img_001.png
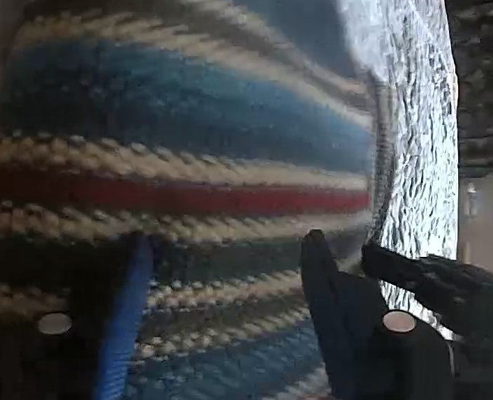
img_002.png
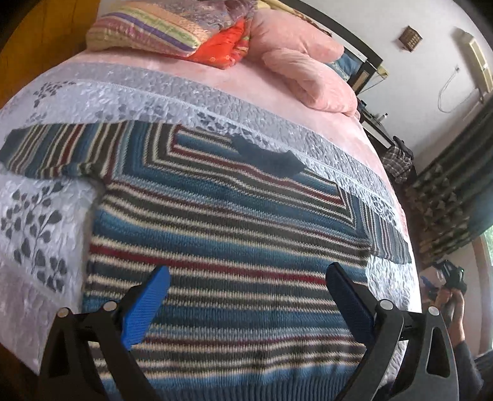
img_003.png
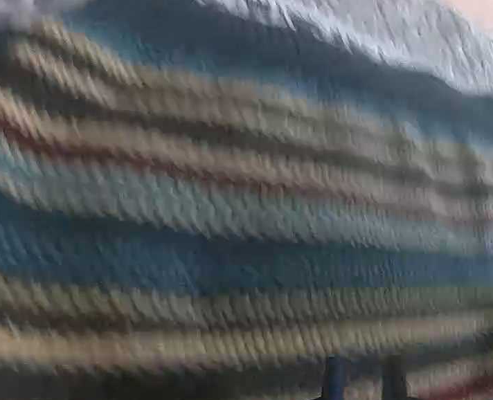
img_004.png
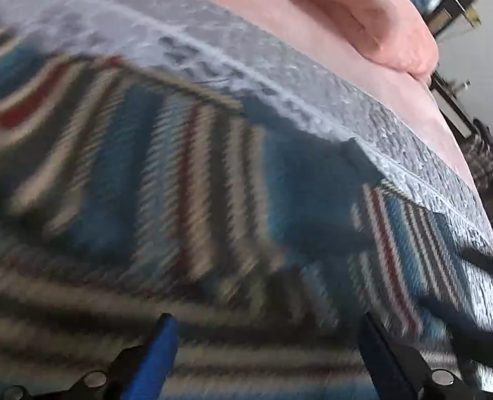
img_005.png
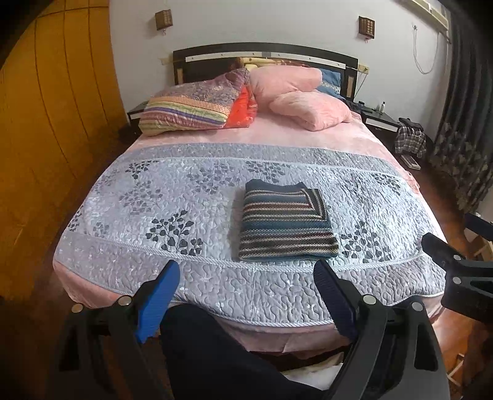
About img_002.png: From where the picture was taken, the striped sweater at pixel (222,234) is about 11 inches away.
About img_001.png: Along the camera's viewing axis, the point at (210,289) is 5 inches out.
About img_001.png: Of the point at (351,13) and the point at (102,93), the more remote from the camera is the point at (351,13).
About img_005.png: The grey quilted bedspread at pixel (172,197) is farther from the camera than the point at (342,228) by 4 inches.
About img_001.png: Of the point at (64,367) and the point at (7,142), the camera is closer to the point at (64,367).
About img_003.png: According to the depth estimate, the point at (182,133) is 8 inches from the camera.
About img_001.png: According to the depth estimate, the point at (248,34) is 5 inches from the camera.
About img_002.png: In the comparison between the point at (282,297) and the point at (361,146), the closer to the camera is the point at (282,297).
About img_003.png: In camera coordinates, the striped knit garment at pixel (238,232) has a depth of 7 inches.
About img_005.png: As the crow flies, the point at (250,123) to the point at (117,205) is 34 inches.
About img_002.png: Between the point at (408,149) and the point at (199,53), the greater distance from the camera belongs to the point at (408,149).
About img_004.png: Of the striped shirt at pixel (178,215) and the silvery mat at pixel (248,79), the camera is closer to the striped shirt.
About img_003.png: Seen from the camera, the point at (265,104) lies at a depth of 9 inches.
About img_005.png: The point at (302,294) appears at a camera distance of 16 inches.
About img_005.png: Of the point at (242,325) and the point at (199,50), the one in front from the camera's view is the point at (242,325).
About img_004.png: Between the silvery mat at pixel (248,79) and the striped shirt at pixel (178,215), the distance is 8 inches.
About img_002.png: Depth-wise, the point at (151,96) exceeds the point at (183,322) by 8 inches.
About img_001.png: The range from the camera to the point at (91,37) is 4 inches.
